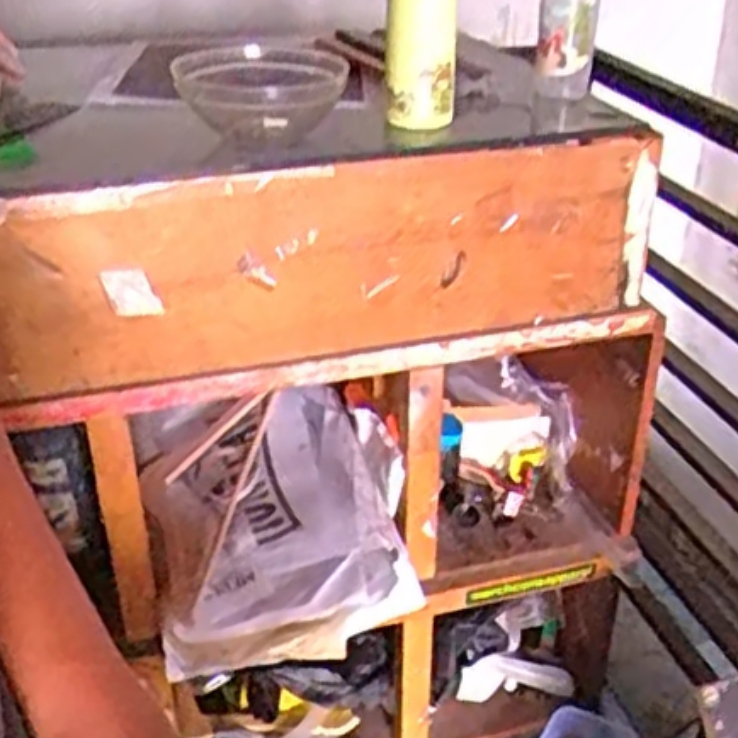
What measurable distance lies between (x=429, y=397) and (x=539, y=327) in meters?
0.152

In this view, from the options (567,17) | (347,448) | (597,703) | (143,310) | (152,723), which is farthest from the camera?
(597,703)

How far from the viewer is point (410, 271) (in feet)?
3.485

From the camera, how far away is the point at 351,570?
1.196m

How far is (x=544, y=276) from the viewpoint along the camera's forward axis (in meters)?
1.107

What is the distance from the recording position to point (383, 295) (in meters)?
1.064

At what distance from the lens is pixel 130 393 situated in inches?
39.19

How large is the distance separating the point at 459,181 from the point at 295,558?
0.506 meters

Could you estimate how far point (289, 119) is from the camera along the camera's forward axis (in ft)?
3.323

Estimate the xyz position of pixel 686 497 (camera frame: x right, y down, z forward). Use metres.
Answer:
(0.444, 0.179, 1.371)

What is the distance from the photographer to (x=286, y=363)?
104.3cm

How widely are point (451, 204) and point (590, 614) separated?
2.582 ft

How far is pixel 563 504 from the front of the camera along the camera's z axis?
142.3cm

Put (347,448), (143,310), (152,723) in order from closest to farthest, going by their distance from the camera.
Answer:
(152,723)
(143,310)
(347,448)

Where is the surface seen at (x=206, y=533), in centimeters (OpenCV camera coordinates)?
(-20.6, 20.9, 126.7)

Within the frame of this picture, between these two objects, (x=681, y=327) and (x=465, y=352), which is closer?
(x=465, y=352)

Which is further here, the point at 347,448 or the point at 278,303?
the point at 347,448

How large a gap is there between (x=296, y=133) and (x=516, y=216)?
24.1 cm

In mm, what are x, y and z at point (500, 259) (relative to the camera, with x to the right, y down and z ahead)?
(142, -117, 1079)

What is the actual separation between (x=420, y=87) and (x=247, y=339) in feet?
1.010

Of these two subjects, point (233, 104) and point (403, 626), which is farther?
point (403, 626)

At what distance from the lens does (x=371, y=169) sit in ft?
3.286

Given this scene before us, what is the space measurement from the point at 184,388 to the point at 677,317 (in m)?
0.673
